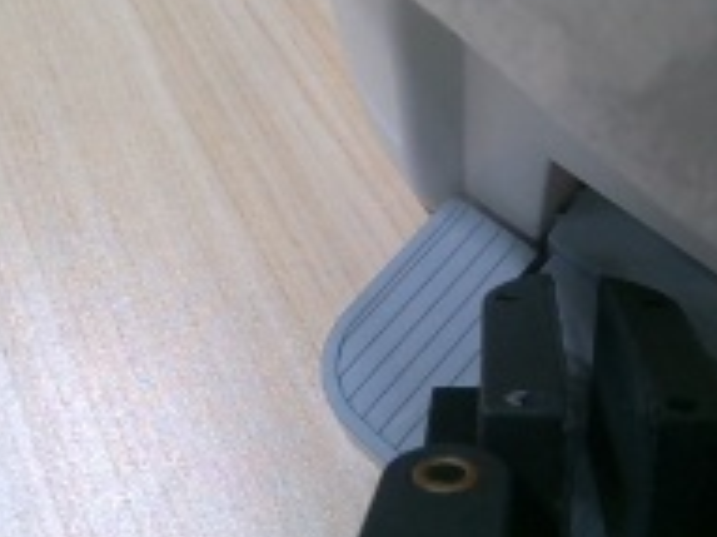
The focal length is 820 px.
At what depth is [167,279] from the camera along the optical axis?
0.447ft

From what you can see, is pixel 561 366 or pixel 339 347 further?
pixel 339 347

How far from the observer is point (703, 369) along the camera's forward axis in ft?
0.245

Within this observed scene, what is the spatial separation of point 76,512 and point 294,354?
0.121 feet

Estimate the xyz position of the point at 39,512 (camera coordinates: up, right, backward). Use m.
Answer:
(-0.034, -0.044, -0.122)

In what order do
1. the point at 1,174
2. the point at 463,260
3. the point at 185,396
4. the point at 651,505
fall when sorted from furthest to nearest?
the point at 1,174 > the point at 185,396 > the point at 463,260 > the point at 651,505

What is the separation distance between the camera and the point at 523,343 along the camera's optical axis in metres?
0.081

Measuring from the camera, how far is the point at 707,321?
0.283ft

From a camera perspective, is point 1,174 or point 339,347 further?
point 1,174

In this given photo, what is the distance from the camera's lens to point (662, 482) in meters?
0.069

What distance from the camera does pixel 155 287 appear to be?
0.136 meters

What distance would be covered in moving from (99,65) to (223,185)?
0.035 meters

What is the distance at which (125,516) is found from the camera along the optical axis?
0.120 metres

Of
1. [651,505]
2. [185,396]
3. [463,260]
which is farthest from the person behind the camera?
[185,396]

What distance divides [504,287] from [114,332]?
68 mm

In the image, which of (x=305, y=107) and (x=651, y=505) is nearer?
(x=651, y=505)

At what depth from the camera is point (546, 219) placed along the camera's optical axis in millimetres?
96

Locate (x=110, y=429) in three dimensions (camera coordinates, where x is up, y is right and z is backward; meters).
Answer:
(-0.024, -0.035, -0.126)

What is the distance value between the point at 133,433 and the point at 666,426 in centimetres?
8.3

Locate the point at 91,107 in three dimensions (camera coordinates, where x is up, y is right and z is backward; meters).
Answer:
(0.028, -0.046, -0.152)

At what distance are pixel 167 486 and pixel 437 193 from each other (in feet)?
0.189

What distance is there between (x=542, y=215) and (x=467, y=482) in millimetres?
40

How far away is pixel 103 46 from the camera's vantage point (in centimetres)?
15.8
